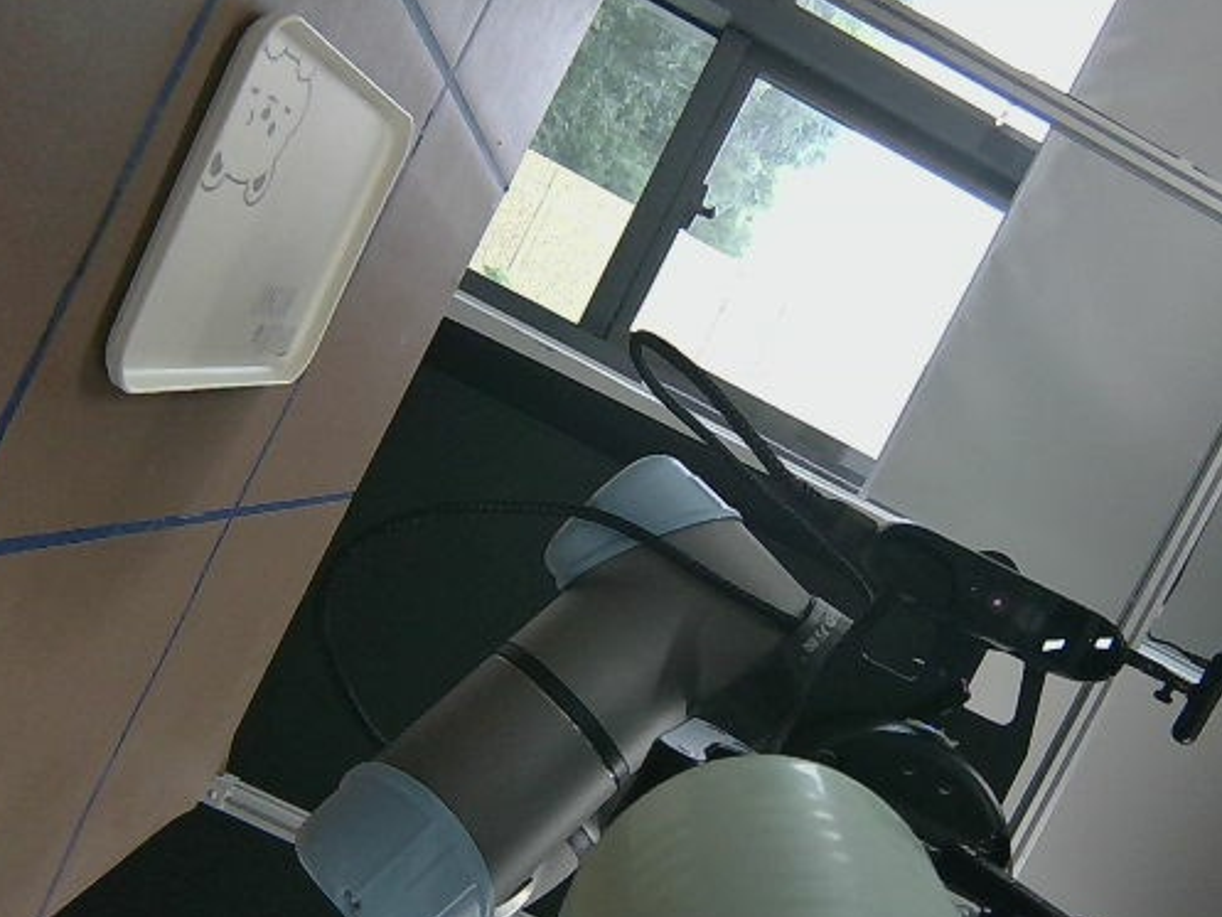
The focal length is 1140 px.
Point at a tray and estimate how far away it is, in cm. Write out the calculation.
Pixel: (291, 168)
Opposite edges: (187, 389), (342, 57)
Size in the image = √((342 - 187)² + (389 - 57)²) = 366 px
True size ≈ 22.4 cm
Depth = focal length × true size / size in the image = 1140 × 22.4 / 366 = 69.8 cm
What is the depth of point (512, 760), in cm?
46.0
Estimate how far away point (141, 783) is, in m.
1.064
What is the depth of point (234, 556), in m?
1.007
